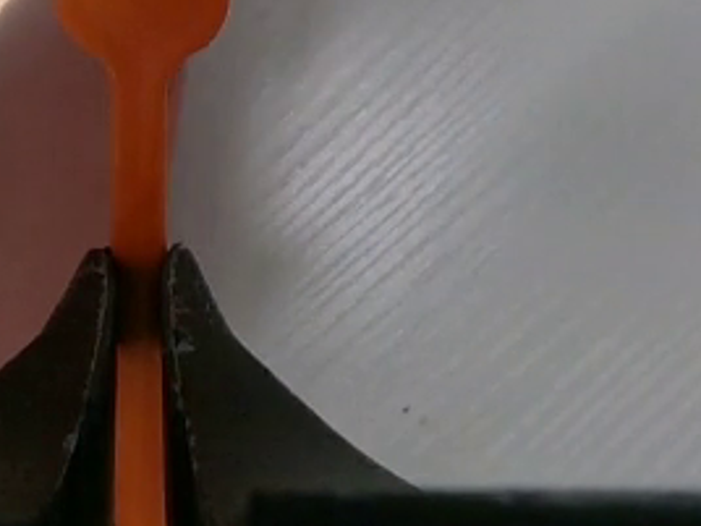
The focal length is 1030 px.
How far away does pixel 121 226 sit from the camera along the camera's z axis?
13.5cm

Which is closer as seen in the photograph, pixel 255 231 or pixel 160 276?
pixel 160 276

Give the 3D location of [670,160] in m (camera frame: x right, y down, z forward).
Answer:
(0.054, -0.018, 0.186)

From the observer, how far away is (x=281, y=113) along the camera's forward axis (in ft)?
0.562

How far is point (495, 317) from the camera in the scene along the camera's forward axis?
0.191 metres

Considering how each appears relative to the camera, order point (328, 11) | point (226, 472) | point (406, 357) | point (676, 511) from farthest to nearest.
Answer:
point (406, 357), point (328, 11), point (226, 472), point (676, 511)

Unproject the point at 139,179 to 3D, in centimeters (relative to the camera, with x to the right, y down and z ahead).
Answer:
(-2.8, -1.1, 13.3)

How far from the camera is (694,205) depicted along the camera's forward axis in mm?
190

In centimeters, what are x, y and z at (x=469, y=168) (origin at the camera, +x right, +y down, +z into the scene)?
(2.0, -1.6, 18.0)

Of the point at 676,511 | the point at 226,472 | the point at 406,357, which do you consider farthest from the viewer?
the point at 406,357

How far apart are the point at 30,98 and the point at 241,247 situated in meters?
0.045

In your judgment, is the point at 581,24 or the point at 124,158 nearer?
the point at 124,158

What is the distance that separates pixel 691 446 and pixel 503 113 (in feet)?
0.244

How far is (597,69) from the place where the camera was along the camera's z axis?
17.8 centimetres

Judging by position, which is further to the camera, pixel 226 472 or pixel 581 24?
pixel 581 24

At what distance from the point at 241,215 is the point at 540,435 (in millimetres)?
70

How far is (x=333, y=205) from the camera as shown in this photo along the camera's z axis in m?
0.179

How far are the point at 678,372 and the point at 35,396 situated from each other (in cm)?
14.0

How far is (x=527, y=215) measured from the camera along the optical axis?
0.185 meters

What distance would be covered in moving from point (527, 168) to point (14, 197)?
0.287ft

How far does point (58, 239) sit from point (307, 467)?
10.3 centimetres

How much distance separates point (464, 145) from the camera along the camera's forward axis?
179mm

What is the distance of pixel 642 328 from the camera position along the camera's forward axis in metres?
0.197
